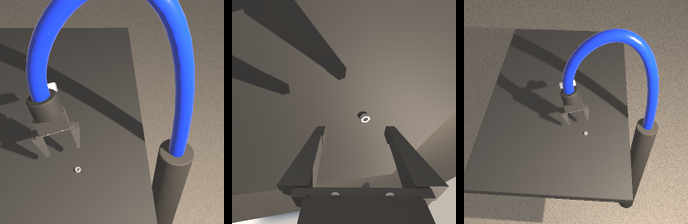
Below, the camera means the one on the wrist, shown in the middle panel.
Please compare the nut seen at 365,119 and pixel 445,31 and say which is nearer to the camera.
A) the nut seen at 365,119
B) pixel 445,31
B
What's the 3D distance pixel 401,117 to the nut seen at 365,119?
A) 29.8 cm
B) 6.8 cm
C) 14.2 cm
B
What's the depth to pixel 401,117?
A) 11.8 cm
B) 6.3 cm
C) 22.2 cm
C
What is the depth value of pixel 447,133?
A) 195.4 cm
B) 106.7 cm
A
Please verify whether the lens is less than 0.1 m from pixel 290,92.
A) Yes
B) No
B
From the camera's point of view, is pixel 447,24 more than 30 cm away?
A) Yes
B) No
B
